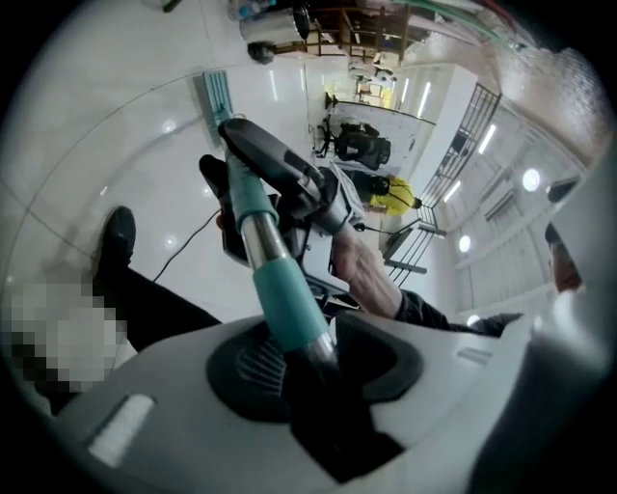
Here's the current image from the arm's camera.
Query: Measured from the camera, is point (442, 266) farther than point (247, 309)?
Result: Yep
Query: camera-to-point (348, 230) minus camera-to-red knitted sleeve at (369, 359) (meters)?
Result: Not in frame
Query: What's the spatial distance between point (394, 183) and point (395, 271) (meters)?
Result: 2.57
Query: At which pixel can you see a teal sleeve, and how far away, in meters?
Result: (286, 299), 0.08 m
